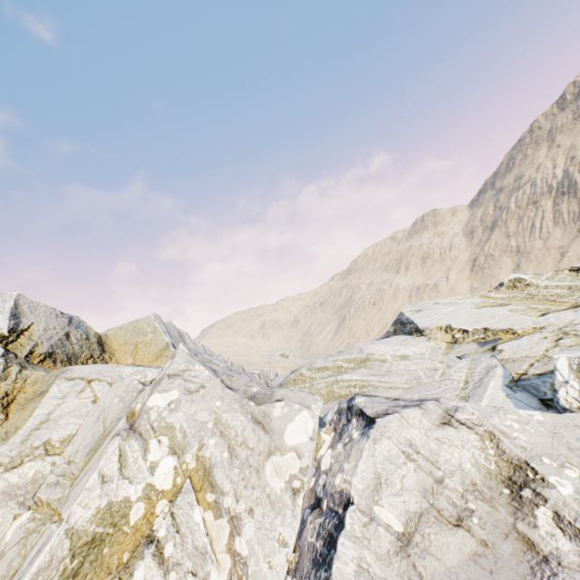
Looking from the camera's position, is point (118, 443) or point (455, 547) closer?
point (455, 547)

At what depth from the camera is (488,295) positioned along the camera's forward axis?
50.6ft

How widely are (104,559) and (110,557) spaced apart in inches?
3.2

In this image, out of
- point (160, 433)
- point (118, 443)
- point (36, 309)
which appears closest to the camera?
point (118, 443)

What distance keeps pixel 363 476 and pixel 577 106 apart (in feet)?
297

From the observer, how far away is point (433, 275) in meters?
69.5

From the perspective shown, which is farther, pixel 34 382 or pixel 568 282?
pixel 568 282

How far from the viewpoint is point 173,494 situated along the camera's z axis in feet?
17.4

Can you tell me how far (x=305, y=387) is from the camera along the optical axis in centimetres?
1484

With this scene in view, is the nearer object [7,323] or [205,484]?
[205,484]

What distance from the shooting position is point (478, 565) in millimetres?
4133

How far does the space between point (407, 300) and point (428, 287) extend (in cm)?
541

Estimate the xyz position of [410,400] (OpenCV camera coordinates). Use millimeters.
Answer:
(2674, 2434, 6410)

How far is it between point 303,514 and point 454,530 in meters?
2.77

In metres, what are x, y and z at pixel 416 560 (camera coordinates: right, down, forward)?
(1.84, 3.95, 4.23)

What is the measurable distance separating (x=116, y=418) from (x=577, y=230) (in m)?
59.3

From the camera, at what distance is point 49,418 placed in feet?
30.6

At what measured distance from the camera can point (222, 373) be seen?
841cm

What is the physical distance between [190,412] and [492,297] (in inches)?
617

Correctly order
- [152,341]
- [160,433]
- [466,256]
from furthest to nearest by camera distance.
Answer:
1. [466,256]
2. [152,341]
3. [160,433]

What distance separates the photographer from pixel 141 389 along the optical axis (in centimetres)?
755

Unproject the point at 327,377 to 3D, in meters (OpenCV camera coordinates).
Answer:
(1.92, 4.46, 14.80)

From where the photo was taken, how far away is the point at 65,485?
659 centimetres
